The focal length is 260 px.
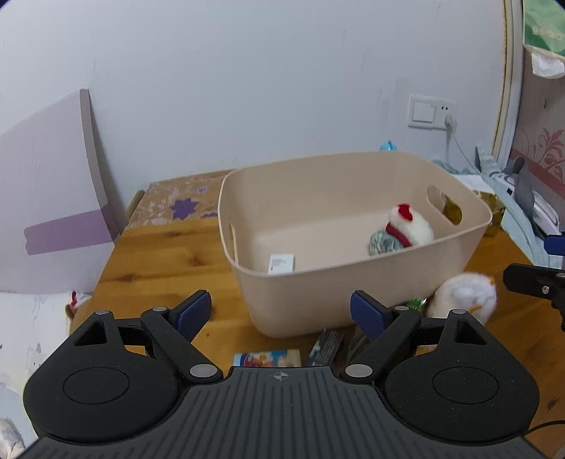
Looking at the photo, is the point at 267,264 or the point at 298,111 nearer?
the point at 267,264

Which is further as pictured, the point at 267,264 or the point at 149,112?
the point at 149,112

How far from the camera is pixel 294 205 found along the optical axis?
0.39 m

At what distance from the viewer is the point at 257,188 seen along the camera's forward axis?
0.36 metres

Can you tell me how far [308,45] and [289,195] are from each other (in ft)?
1.20

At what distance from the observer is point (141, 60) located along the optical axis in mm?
430

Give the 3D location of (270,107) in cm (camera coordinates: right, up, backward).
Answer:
(-2.3, 27.6, -55.0)

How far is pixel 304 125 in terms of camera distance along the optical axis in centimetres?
58.4

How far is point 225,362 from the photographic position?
25.0 cm

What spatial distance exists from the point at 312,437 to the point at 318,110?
622 millimetres

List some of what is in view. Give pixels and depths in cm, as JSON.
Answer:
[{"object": "beige bin", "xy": [329, 297], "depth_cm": 21.8}]

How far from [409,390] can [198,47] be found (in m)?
0.61

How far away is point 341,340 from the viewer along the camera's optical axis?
0.788 ft

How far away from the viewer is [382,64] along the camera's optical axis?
50.4cm

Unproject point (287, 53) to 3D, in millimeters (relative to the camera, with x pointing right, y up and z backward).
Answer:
(15, 383, -477)

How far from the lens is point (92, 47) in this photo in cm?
37.3

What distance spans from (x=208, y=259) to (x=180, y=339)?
1.027ft

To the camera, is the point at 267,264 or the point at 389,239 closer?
the point at 389,239
